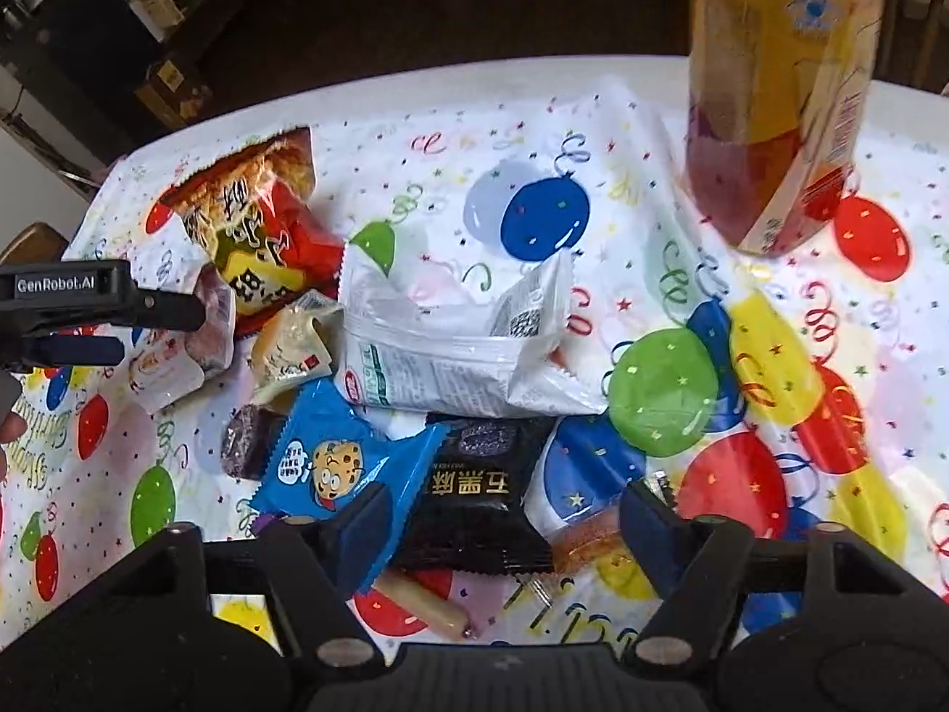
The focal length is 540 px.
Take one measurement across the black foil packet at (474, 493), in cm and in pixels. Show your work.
Physical size ~ 5.5 cm
Edges: (472, 571), (476, 419)
Size in pixels = sqrt((476 - 472)**2 + (571 - 419)**2) = 152 px
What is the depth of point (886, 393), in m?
0.18
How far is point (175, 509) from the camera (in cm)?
25.2
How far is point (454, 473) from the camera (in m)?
0.18
